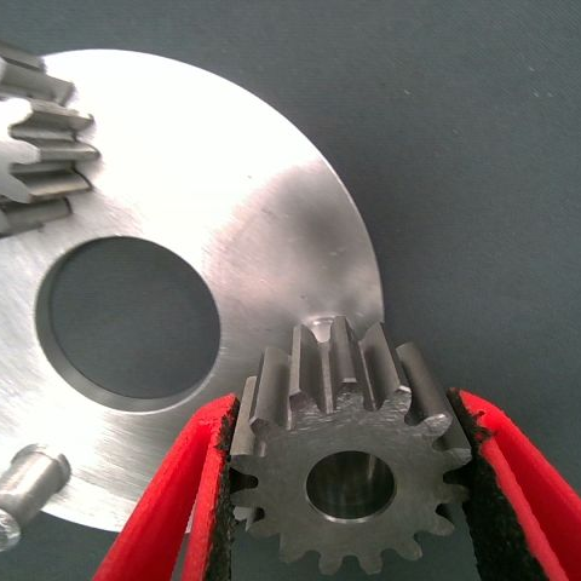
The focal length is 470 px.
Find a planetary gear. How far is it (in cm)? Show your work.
Position in the image: (350, 438)
Endpoints: (236, 426), (455, 469)
Span in pixels = √((455 − 236)² + (469 − 426)²) = 223 px
Actual span ≈ 3.8 cm
Distance = focal length × actual span / span in pixels = 470 × 3.8 / 223 = 8.0 cm
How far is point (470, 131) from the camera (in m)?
0.119
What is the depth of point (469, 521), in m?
0.084
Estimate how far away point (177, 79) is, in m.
0.110
